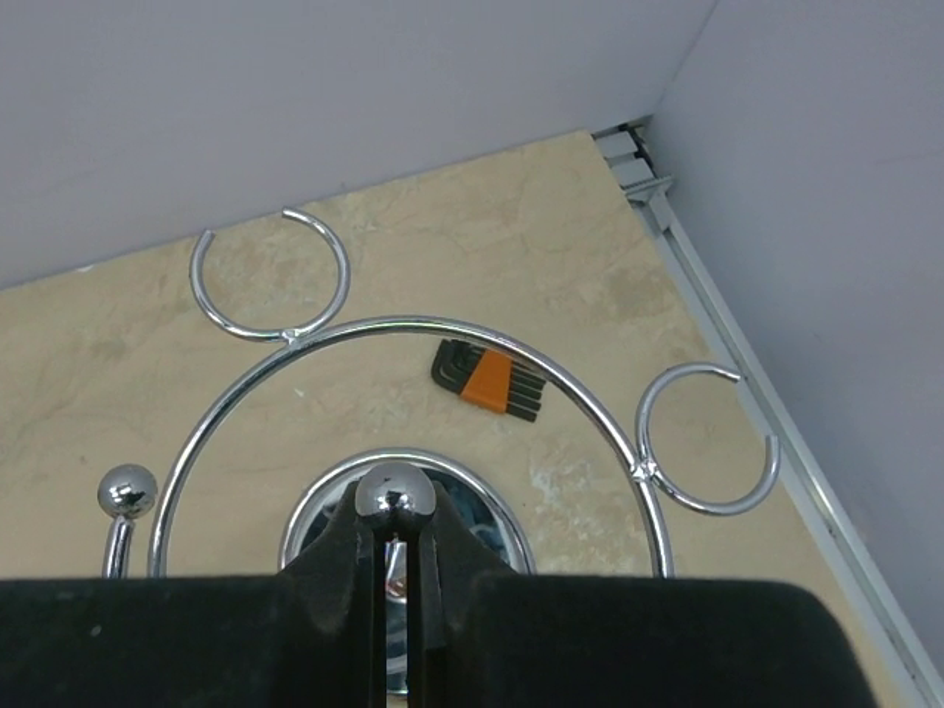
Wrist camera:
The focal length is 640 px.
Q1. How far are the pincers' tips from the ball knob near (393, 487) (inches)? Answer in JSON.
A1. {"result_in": 0.8}

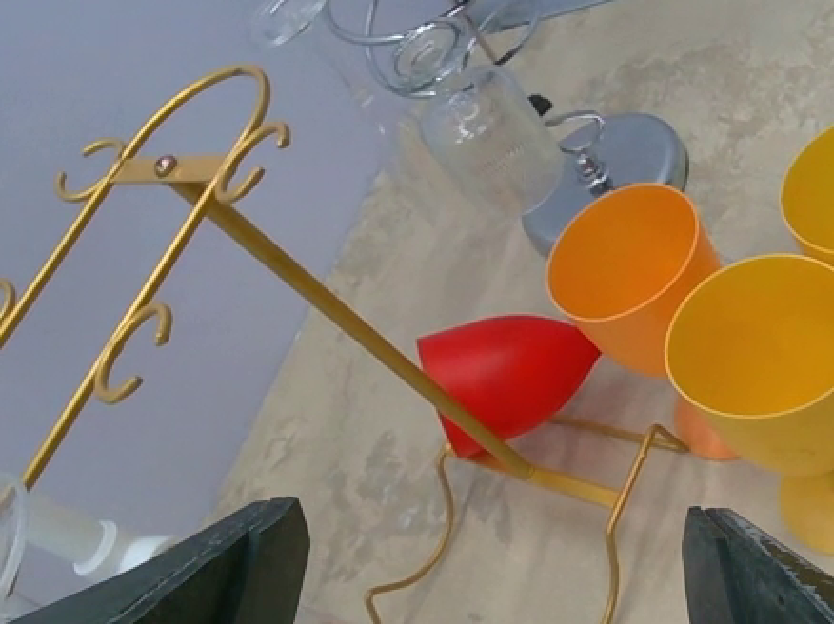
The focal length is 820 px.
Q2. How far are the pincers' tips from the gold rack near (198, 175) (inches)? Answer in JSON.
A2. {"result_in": 8.3}

